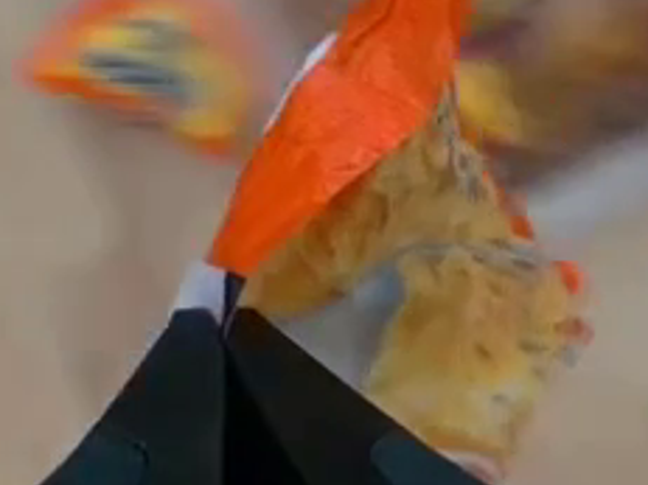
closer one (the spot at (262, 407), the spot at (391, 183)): the spot at (262, 407)
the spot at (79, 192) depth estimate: 46.6 centimeters
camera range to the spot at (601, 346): 40.0 centimeters
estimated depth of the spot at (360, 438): 7.5 centimeters
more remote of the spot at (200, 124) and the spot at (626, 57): the spot at (200, 124)
